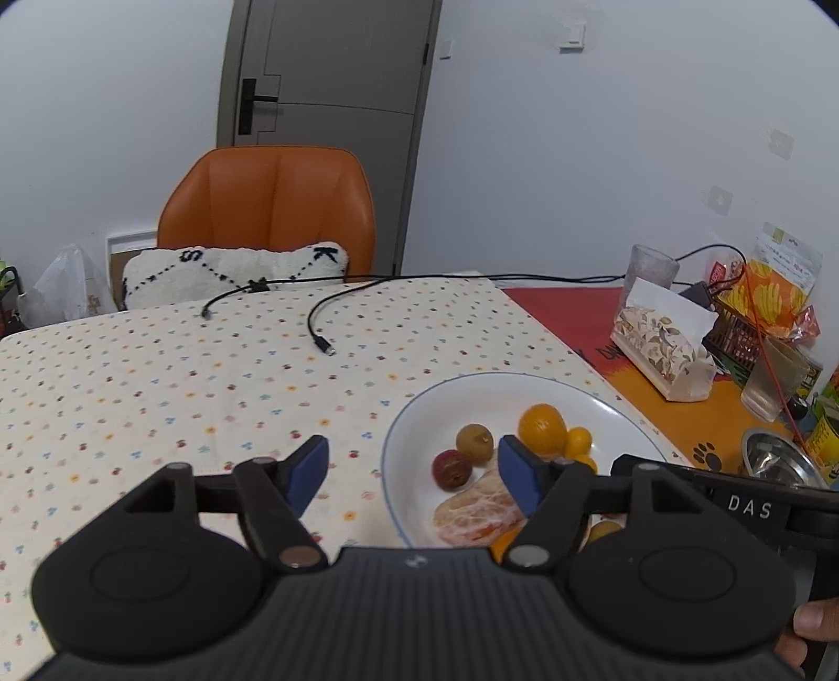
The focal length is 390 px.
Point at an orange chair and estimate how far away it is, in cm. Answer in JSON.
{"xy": [272, 209], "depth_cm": 76.6}
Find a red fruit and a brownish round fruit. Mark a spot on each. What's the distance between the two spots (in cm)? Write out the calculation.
Red fruit: pixel (451, 469), depth ≈ 23.2 cm
Brownish round fruit: pixel (474, 442), depth ≈ 25.1 cm
Offset in the image plane ≈ 2.1 cm
Depth offset = 25.1 - 23.2 = 1.9 cm
Straight-line distance = √(offset in the image plane² + depth offset²) = √(2.1² + 1.9²) = 2.8 cm
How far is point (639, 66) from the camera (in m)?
0.638
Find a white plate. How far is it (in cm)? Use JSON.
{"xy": [414, 435], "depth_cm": 25.1}
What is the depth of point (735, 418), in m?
0.369
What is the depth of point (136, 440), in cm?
23.0
